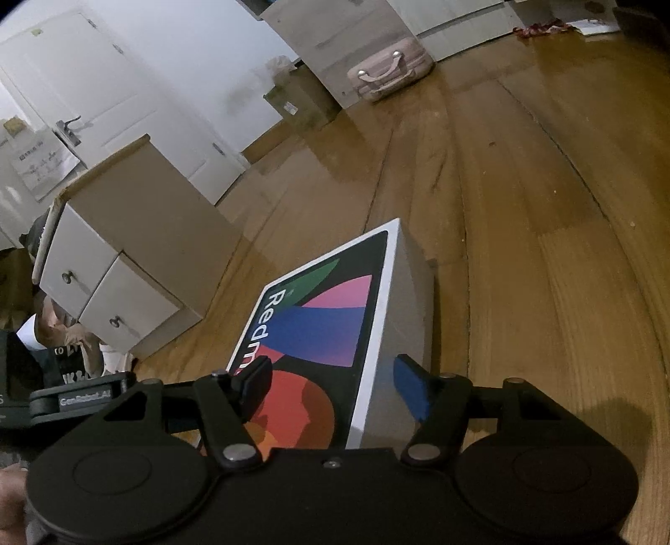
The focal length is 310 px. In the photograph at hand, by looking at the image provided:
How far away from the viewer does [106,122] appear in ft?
3.510

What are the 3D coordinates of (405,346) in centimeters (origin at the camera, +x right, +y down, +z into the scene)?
(4.0, 2.8, 16.1)

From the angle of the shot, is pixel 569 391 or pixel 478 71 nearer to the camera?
pixel 569 391

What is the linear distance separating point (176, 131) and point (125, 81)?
0.463m

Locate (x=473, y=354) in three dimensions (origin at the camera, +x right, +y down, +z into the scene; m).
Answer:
(0.093, 0.039, 0.184)

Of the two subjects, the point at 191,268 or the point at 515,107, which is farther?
the point at 191,268

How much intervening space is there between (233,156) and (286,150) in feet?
1.994

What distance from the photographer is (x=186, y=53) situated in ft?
4.007

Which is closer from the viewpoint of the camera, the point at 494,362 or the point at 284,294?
the point at 494,362

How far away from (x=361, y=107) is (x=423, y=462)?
1148 mm

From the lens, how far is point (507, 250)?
217mm

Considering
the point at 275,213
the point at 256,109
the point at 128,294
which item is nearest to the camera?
the point at 128,294

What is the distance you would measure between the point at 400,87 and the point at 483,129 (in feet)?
1.996

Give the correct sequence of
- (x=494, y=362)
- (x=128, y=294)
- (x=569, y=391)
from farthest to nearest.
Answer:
(x=128, y=294), (x=494, y=362), (x=569, y=391)

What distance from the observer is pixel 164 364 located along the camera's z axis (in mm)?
554

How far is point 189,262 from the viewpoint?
578mm

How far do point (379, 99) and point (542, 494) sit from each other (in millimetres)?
1071

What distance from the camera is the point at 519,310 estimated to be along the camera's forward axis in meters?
0.180

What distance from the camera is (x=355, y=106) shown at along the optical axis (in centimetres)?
105.7

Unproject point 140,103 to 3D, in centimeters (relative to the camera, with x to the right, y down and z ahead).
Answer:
(-101.6, -102.1, 122.0)

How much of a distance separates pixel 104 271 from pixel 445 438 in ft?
1.954

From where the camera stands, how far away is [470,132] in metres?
0.376

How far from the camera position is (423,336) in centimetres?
18.5
